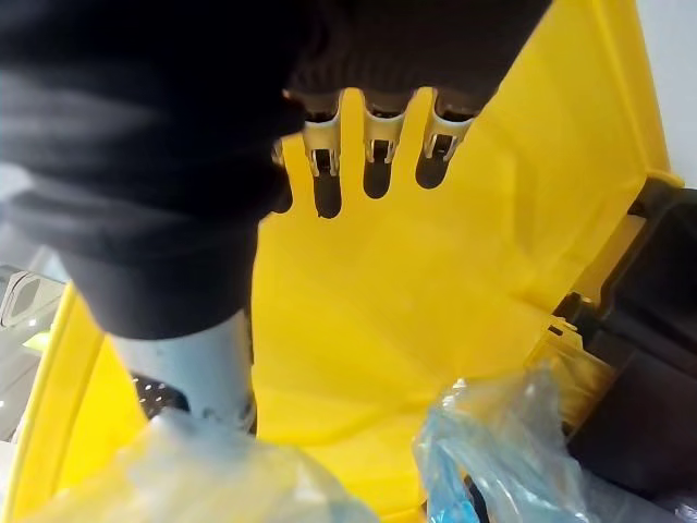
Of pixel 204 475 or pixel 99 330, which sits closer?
pixel 204 475

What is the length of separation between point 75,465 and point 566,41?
1.180 ft

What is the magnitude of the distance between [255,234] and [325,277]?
0.151 metres

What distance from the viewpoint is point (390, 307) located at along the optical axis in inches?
9.07

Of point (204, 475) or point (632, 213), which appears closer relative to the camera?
point (204, 475)

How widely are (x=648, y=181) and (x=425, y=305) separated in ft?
0.700

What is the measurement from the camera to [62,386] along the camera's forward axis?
14.4cm

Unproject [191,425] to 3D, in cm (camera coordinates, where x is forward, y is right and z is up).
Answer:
(6.7, -3.0, -3.1)

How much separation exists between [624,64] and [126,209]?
1.040 ft

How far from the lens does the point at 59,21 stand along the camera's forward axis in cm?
3.2

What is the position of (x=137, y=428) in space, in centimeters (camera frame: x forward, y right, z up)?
(16.6, -10.1, -7.8)

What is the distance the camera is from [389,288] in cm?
22.6

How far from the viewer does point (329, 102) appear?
0.112 meters

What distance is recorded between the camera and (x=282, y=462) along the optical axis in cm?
11.0

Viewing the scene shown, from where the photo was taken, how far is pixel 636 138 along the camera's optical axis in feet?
0.813

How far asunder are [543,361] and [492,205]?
14.3 cm

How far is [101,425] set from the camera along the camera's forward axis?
157mm

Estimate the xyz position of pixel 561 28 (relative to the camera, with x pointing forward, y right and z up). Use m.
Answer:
(0.203, 0.139, 0.153)

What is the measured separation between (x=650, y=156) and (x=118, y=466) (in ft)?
1.251

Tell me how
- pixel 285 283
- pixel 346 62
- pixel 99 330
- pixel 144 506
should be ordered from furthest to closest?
pixel 285 283
pixel 99 330
pixel 144 506
pixel 346 62

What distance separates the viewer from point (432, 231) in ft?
0.738

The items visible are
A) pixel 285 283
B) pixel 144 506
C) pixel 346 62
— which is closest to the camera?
pixel 346 62

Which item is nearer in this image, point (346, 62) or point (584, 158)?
point (346, 62)
